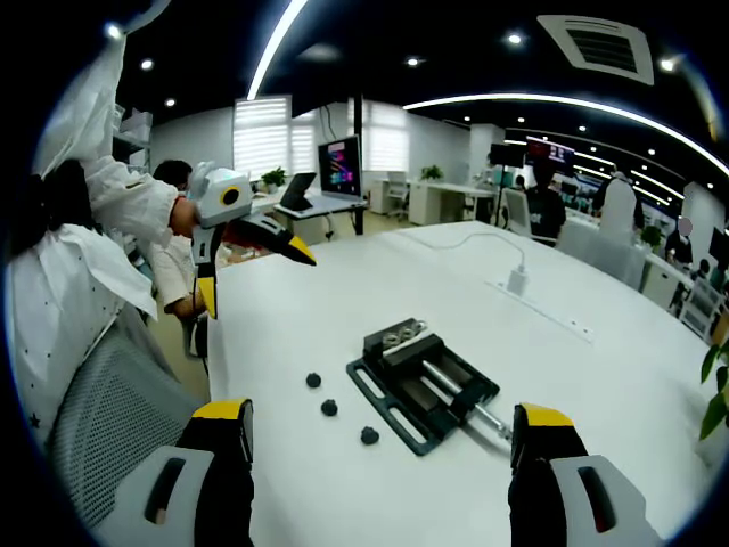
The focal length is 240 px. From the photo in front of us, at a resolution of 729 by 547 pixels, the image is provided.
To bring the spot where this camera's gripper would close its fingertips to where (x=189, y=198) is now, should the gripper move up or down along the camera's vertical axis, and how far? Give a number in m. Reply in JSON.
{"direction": "up", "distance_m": 0.192}

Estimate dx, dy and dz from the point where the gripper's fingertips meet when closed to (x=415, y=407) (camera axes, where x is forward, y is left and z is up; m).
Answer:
(0.106, -0.038, -0.061)

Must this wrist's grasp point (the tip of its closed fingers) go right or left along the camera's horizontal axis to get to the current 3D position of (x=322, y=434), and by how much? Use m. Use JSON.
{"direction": "left", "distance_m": 0.058}

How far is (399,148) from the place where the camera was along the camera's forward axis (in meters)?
4.434

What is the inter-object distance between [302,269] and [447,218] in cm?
372.8

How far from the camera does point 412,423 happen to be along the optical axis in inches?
8.98

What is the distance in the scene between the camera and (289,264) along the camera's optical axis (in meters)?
0.596

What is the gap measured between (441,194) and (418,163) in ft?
5.853

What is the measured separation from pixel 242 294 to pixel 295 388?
29.1 cm

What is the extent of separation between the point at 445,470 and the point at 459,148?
6.515 metres

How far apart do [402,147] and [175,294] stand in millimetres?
5051

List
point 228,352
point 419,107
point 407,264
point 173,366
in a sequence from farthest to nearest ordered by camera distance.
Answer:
1. point 419,107
2. point 173,366
3. point 407,264
4. point 228,352

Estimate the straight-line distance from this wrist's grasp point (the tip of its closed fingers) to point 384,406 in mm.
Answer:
136

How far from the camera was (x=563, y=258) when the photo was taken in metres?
0.740

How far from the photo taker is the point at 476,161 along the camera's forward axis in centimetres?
439.9

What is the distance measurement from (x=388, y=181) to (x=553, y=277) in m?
3.950

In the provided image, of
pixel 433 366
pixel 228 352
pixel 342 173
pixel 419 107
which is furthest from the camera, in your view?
pixel 419 107

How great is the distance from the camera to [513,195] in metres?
1.739

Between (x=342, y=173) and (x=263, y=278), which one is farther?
(x=342, y=173)

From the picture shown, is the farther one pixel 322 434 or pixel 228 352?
pixel 228 352

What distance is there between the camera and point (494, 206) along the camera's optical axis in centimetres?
348.8

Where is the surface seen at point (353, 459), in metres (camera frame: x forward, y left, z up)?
(0.192, 0.020, -0.163)

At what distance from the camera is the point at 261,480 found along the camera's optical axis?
15.8 centimetres

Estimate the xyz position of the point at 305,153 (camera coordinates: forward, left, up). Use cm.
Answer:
(379.2, 125.9, 250.6)

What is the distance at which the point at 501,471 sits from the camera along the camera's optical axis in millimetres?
166

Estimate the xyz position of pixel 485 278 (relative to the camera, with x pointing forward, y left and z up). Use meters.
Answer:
(0.547, -0.270, 0.029)
